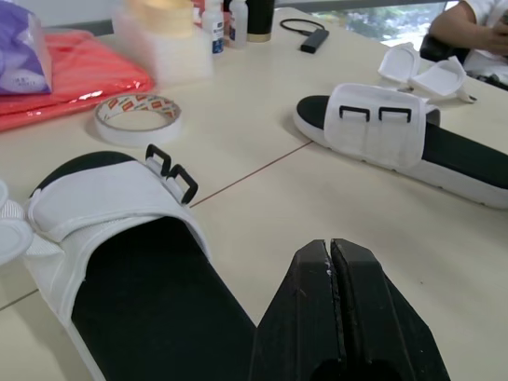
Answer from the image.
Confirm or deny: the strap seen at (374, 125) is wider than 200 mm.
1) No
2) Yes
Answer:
1) No
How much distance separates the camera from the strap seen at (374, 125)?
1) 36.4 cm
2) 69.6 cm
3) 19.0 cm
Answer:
1) 36.4 cm
